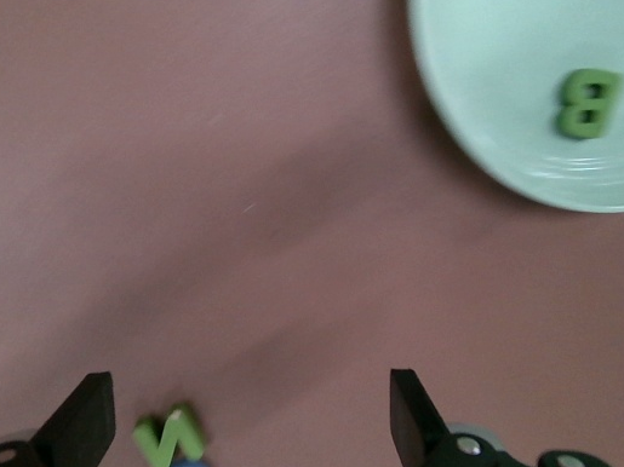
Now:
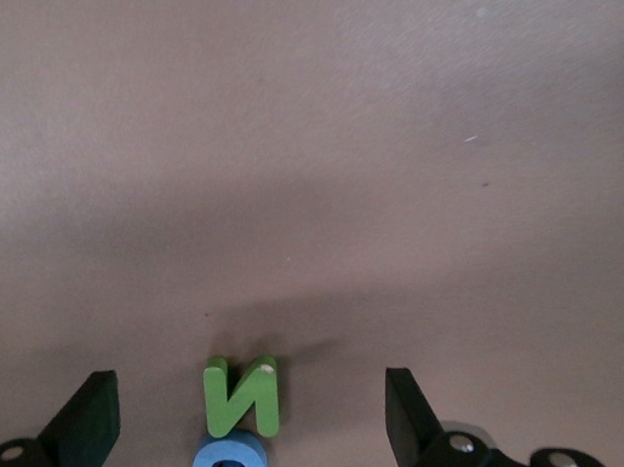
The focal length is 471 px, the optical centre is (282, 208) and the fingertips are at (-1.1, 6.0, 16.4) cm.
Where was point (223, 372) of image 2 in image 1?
[149, 427]
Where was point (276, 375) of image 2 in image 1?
[187, 413]
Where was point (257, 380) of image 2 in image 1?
[174, 423]
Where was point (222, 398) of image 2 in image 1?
[154, 445]
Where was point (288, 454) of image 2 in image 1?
[224, 464]
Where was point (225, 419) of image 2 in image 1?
[163, 458]
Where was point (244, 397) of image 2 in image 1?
[170, 438]
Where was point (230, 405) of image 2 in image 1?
[162, 447]
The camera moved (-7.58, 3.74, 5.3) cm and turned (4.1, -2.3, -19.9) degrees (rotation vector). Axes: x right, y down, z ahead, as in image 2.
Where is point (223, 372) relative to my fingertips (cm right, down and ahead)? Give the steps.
Same point in image 1: (149, 427)
Lens distortion: small
Corrected for the turn = (149, 427) rotated by (-4.1, 2.3, 19.9) degrees = (92, 408)
Parallax in x = 92 - 223 = -131 px
Pixels from centre = 92 - 282 = -190 px
Depth = (focal length * move right - pixels from centre * move ahead) / parallax = (471 * (-7.58) - (-190) * 5.3) / (-131) = (-3570.18 - (-1007)) / (-131) = -2563.18 / (-131) = 19.6 cm
Right of the camera = (x - centre x) * depth / focal length = (223 - 282) * 19.6 / 471 = -2.5 cm
Down from the camera = (y - centre y) * depth / focal length = (372 - 208) * 19.6 / 471 = 6.8 cm
From the fingertips = (right, down, depth) - fingertips = (-2.5, 6.8, 19.6) - (-1.1, 6.0, 16.4) = (-1.4, 0.8, 3.2) cm
Between the fingers? no
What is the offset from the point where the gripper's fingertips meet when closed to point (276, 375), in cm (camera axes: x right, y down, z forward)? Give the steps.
Same point in image 1: (187, 413)
Lens distortion: small
Corrected for the turn = (187, 413) rotated by (-4.1, 2.3, 19.9) degrees = (132, 408)
Parallax in x = 132 - 276 = -144 px
Pixels from centre = 132 - 282 = -150 px
Depth = (focal length * move right - pixels from centre * move ahead) / parallax = (471 * (-7.58) - (-150) * 5.3) / (-144) = (-3570.18 - (-795)) / (-144) = -2775.18 / (-144) = 19.3 cm
Right of the camera = (x - centre x) * depth / focal length = (276 - 282) * 19.3 / 471 = -0.2 cm
Down from the camera = (y - centre y) * depth / focal length = (375 - 208) * 19.3 / 471 = 6.8 cm
From the fingertips = (right, down, depth) - fingertips = (-0.2, 6.8, 19.3) - (-1.1, 6.0, 16.4) = (0.9, 0.8, 2.9) cm
Between the fingers? no
